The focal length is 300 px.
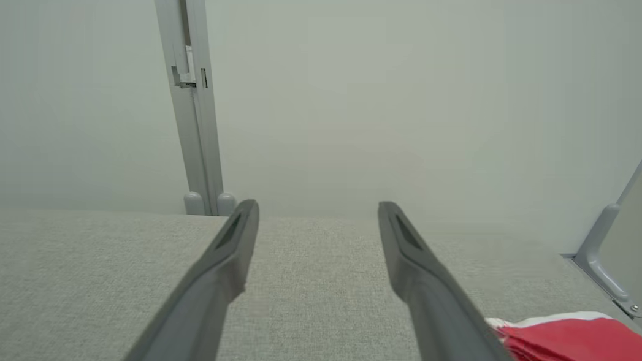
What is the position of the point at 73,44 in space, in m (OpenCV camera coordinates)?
(-0.438, -0.242, 0.506)

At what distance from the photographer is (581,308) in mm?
285

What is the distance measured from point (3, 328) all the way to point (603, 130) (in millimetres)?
967

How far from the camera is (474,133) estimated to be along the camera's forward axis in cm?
62.9

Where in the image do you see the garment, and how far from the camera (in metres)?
[590, 357], 0.168 metres

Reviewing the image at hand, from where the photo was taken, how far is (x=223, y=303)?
75mm

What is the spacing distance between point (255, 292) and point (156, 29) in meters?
0.49

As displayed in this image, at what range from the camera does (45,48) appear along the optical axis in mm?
504

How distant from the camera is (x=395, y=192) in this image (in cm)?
67.7

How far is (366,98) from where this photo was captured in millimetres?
583

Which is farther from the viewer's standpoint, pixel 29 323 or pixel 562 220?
pixel 562 220

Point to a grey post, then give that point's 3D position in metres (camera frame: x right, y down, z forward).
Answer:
[191, 88], at (-0.243, -0.172, 0.557)

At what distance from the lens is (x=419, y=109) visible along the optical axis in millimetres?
599

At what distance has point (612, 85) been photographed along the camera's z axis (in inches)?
23.71

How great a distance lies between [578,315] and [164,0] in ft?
2.19

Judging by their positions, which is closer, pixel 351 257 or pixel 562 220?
pixel 351 257

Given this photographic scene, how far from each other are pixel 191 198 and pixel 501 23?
0.69 metres

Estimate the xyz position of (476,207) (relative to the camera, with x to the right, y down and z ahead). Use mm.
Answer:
(355, 62, 709)
